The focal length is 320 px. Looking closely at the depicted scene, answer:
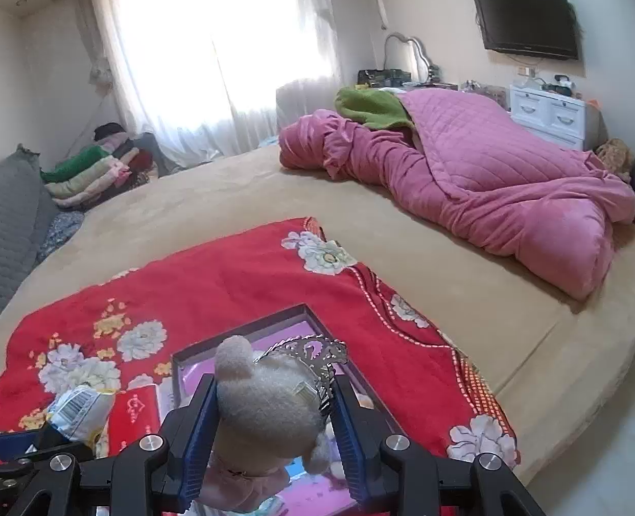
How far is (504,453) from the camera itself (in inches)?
10.25

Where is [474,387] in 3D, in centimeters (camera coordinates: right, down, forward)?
(20.0, 15.0, 33.2)

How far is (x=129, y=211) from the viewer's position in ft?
4.17

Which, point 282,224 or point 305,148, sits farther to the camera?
point 305,148

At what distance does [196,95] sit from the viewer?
2.40 m

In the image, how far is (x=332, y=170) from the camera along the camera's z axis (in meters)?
1.07

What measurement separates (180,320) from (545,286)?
69.6 centimetres

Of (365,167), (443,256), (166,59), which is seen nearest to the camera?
(443,256)

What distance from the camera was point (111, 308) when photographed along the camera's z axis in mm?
592

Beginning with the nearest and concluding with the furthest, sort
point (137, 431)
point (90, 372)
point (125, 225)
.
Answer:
point (137, 431), point (90, 372), point (125, 225)

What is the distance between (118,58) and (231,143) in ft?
4.49

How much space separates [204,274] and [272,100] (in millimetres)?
2578

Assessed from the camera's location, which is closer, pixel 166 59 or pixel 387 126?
pixel 387 126

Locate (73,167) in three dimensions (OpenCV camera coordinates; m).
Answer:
(-1.485, -0.638, 1.487)

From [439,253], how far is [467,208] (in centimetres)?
11.6

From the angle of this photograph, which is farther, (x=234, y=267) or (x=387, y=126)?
(x=387, y=126)

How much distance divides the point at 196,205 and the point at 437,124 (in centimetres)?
88.1

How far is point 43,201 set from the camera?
1.29m

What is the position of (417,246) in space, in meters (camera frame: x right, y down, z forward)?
(0.214, -0.028, 0.657)

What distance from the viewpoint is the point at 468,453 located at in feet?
0.87

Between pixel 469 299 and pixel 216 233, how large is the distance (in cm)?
66.8

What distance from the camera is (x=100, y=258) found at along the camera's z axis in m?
0.87

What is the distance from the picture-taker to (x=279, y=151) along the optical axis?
167.8 cm
